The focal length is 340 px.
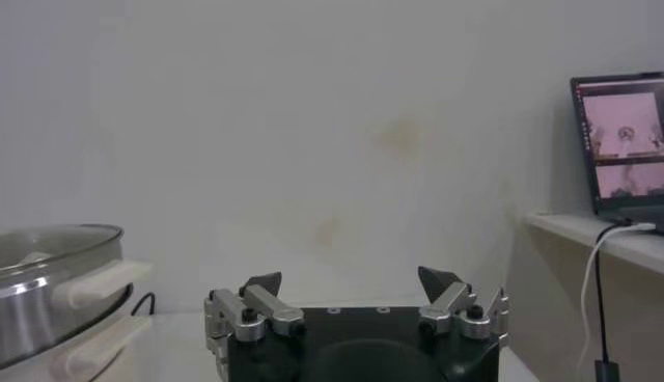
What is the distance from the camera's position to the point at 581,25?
2.214 ft

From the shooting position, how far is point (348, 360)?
0.426 ft

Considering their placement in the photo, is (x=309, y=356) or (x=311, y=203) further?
(x=311, y=203)

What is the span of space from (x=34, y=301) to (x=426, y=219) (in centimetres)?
60.3

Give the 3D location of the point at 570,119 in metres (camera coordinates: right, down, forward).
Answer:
(0.482, -0.158, 0.692)

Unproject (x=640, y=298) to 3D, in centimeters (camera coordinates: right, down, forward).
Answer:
(59.5, 19.6, 65.8)

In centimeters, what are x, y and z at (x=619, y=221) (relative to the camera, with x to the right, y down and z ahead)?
(47.0, 4.0, 55.7)

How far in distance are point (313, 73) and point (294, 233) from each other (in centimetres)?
31.1

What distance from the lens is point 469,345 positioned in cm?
14.1

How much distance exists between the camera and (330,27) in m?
0.642

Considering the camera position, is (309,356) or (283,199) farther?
(283,199)

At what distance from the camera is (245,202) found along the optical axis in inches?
26.30

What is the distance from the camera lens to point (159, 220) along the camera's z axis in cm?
66.3

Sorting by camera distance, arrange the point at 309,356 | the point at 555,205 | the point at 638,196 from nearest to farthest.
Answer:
1. the point at 309,356
2. the point at 638,196
3. the point at 555,205

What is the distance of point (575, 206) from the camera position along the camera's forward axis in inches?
27.96

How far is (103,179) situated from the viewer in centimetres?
64.9

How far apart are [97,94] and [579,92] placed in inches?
36.11

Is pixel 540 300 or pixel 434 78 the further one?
pixel 540 300

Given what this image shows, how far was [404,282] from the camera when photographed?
27.79 inches

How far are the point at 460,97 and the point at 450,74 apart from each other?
0.048 meters

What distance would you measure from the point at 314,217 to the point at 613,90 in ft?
2.073

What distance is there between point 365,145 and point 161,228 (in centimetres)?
43.1

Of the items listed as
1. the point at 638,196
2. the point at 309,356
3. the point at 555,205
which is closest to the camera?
the point at 309,356
